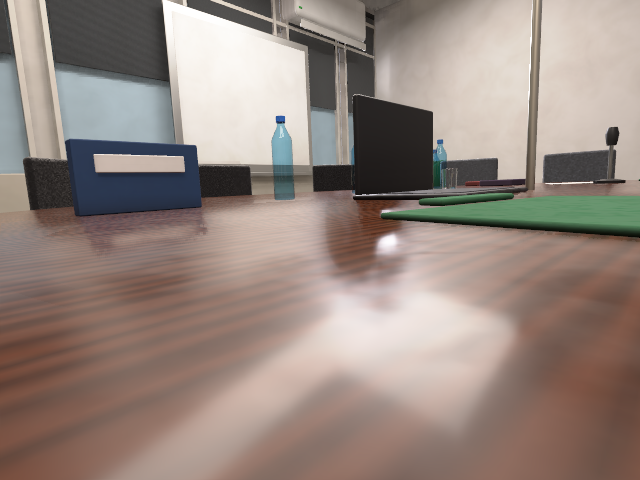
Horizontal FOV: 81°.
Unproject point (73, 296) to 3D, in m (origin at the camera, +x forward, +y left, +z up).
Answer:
(0.162, 0.107, -0.025)

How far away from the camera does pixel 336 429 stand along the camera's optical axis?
67 millimetres

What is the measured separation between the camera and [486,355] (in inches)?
3.62

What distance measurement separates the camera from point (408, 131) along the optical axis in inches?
45.91

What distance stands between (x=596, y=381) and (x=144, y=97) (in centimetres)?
369.7

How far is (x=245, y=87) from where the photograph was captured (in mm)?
3739

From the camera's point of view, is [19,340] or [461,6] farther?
[461,6]

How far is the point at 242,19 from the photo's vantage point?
148.29 inches

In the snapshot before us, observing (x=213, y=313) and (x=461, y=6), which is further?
(x=461, y=6)

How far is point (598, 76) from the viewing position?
12.308 ft

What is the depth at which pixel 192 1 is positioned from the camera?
3.385m

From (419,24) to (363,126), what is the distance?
16.018 ft

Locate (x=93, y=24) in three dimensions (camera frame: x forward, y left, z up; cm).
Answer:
(284.6, 173.0, 164.6)

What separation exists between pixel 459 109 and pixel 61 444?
5312mm

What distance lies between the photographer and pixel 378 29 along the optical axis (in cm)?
541.1

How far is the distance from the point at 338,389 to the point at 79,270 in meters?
0.201

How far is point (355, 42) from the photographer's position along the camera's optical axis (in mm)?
4694

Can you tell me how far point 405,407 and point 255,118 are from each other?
4.050 meters

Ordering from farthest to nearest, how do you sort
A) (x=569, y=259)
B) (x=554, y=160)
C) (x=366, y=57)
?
(x=366, y=57) → (x=554, y=160) → (x=569, y=259)

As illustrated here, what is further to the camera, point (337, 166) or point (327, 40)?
point (327, 40)

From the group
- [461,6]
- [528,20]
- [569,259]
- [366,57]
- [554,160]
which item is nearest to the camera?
[569,259]

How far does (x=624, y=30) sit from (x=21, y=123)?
524.1 cm

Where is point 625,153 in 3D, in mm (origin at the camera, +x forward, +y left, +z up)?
(3685, -3021, 856)
